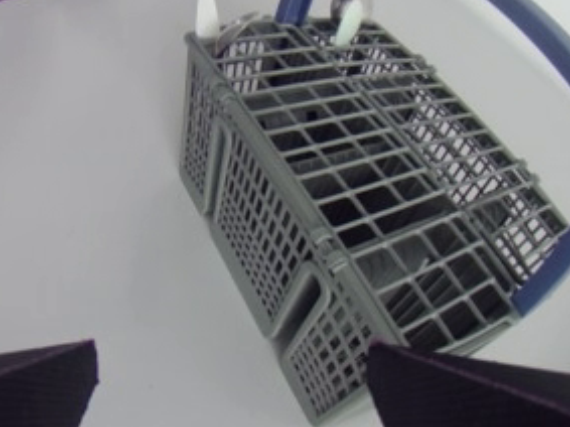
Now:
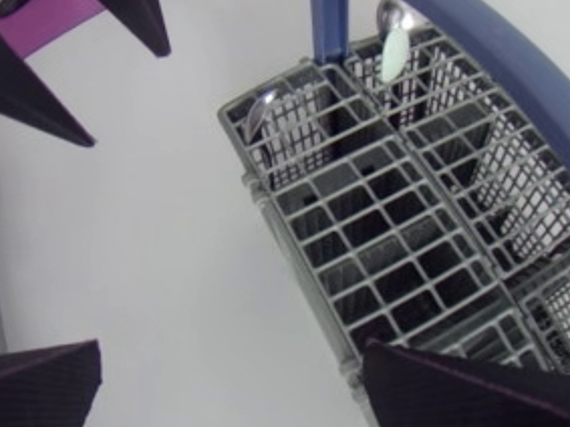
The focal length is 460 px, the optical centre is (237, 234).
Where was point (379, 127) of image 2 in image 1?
[332, 71]
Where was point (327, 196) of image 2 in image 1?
[290, 104]
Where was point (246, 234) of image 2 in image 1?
[162, 193]
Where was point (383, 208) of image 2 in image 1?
[344, 125]
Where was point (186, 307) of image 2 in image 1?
[91, 252]
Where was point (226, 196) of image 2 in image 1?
[144, 157]
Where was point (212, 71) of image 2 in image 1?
[141, 55]
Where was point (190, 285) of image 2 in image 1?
[98, 232]
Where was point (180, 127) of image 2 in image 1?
[103, 94]
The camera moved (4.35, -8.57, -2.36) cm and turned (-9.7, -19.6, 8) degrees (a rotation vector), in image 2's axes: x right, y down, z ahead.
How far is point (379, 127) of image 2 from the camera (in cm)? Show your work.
Match in image 1: (332, 71)
Lens distortion: too large to triangulate
Estimated depth: about 21.8 cm
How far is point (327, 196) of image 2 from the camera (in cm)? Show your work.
Match in image 1: (290, 104)
Lens distortion: small
With the camera's turn undone = (290, 104) rotated by (9.7, 19.6, -8) degrees = (444, -24)
Shift in y = -24 - 196 = -220 px
Pixels from centre = -24 - 234 = -258 px
Depth = (focal length * move down - pixels from centre * move ahead) / shift = (460 * (-8.57) - (-258) * (-2.36)) / (-220) = (-3942.2 - 608.88) / (-220) = -4551.08 / (-220) = 20.7 cm
